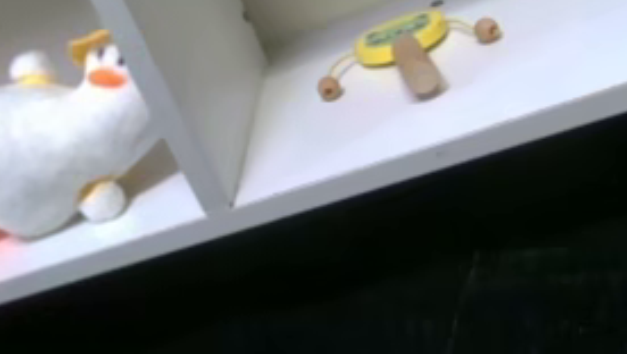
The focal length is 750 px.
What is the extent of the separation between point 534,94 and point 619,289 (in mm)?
91

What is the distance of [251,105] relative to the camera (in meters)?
0.403

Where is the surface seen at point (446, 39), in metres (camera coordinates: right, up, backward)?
(0.069, 0.072, -0.391)

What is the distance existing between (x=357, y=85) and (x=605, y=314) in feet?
0.527

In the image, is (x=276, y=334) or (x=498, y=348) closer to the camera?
(x=498, y=348)

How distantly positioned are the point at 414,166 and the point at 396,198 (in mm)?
130

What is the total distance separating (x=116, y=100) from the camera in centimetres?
33.6

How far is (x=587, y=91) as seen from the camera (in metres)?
0.294

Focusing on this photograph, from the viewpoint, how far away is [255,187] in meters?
0.329

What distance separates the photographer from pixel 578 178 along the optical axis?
38.8 cm

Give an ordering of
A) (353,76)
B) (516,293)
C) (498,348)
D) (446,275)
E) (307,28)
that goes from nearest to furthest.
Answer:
1. (498,348)
2. (516,293)
3. (446,275)
4. (353,76)
5. (307,28)

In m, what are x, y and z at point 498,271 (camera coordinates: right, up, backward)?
(0.087, -0.044, -0.357)

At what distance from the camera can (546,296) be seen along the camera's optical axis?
13.07 inches

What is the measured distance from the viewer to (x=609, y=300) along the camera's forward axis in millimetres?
317

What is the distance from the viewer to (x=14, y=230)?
14.40 inches

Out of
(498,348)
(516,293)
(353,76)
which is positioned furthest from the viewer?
(353,76)

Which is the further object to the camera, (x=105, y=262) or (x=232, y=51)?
(x=232, y=51)

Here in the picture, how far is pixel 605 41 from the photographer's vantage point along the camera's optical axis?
1.067ft

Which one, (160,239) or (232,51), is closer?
(160,239)

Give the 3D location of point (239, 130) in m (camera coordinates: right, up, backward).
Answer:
(-0.037, 0.023, -0.370)

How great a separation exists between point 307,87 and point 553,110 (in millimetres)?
150

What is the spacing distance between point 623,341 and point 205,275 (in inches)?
9.43

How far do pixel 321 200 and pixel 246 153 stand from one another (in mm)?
62
